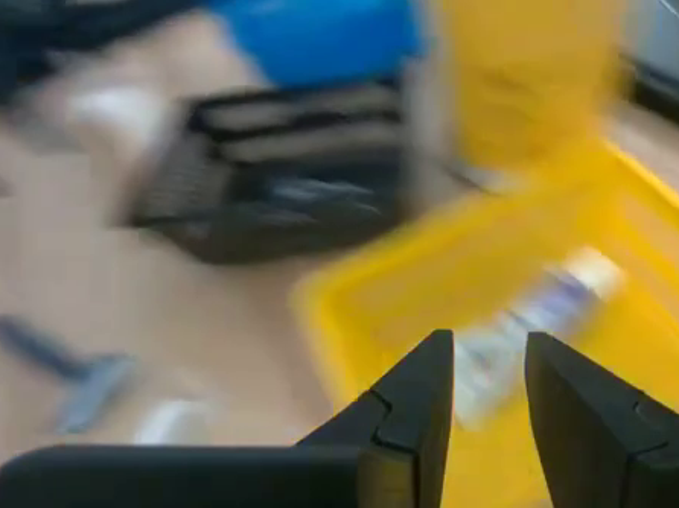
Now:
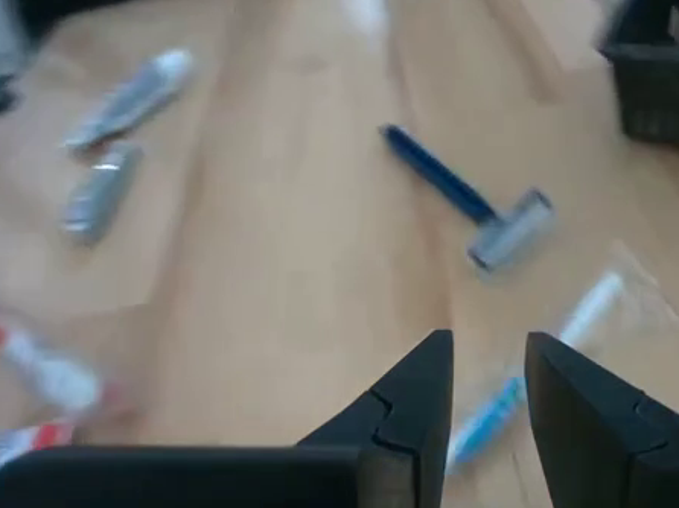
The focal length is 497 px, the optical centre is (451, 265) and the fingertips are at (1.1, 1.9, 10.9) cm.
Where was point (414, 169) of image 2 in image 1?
[0, 346]
